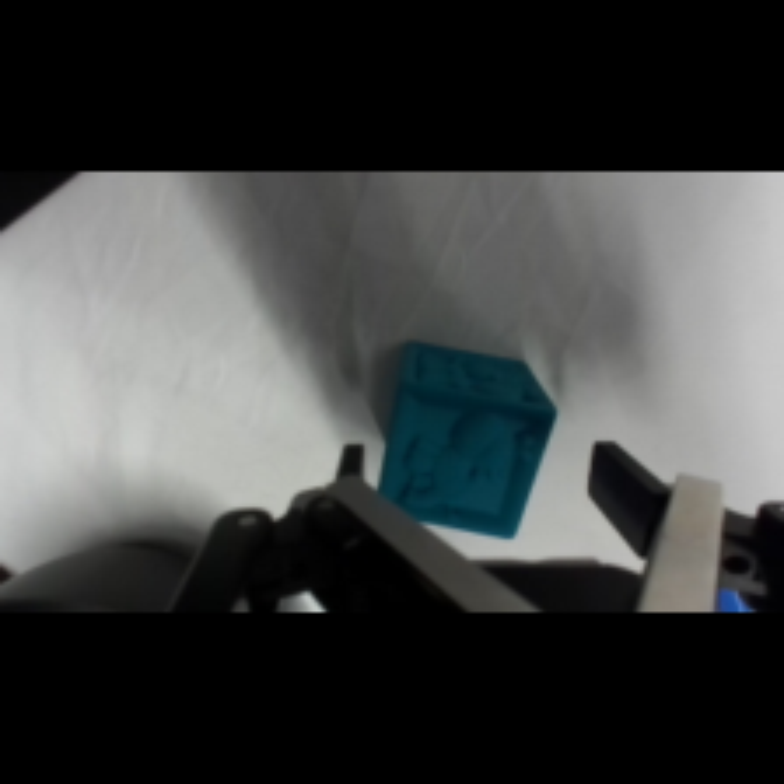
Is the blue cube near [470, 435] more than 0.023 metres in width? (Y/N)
Y
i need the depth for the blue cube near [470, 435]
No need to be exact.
0.14 metres
